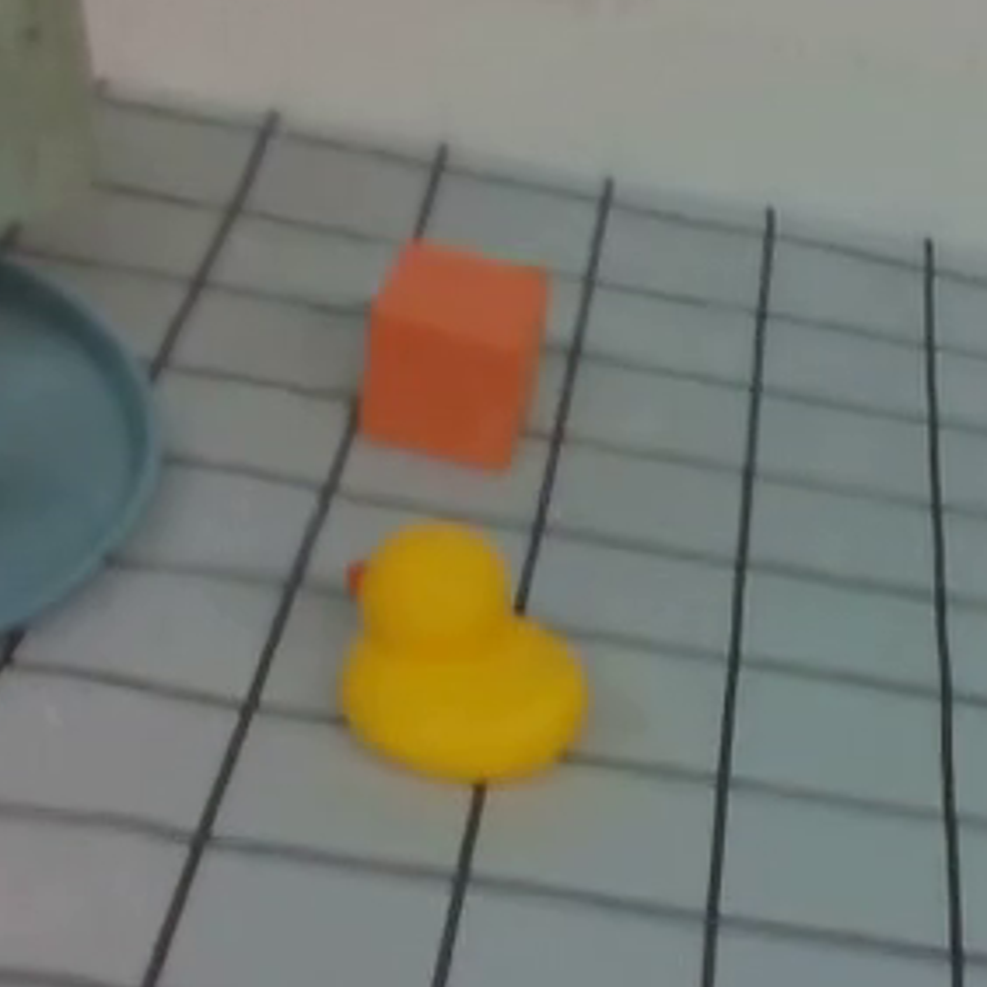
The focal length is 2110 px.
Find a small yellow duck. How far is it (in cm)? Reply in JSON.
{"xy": [456, 687], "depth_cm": 37.9}
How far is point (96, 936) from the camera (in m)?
0.343
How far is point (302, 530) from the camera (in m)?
0.429
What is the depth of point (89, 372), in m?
0.448
